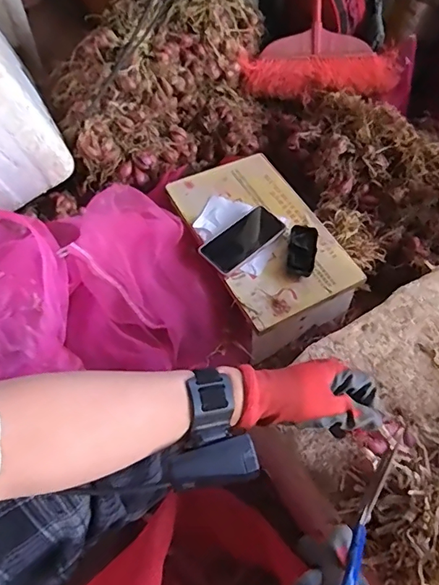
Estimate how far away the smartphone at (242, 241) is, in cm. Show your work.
Edge pixels: (211, 264), (277, 217)
Real size across the view ~ 14.9 cm
Apparent size = sqrt((277 - 211)**2 + (264 - 217)**2) = 81 px
Focal length ~ 470 px
Distance = focal length * real size / apparent size = 470 * 14.9 / 81 = 86.5 cm
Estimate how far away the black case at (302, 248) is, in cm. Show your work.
Edge pixels: (304, 225), (299, 278)
Real size across the view ~ 9.6 cm
Apparent size = sqrt((304 - 299)**2 + (278 - 225)**2) = 53 px
Distance = focal length * real size / apparent size = 470 * 9.6 / 53 = 85.1 cm
